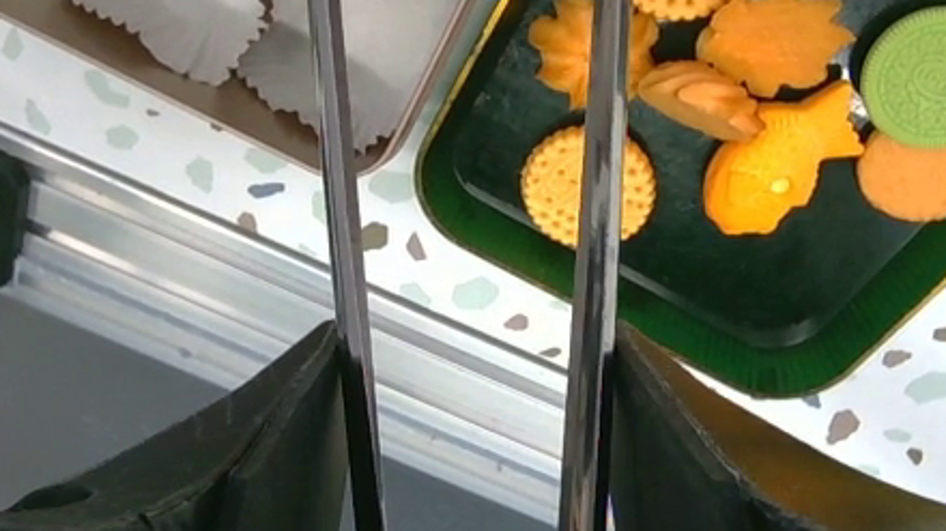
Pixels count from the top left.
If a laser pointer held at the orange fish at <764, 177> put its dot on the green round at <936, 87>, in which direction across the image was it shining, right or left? Right
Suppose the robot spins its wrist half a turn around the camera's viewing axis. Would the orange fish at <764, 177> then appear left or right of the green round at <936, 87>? Right
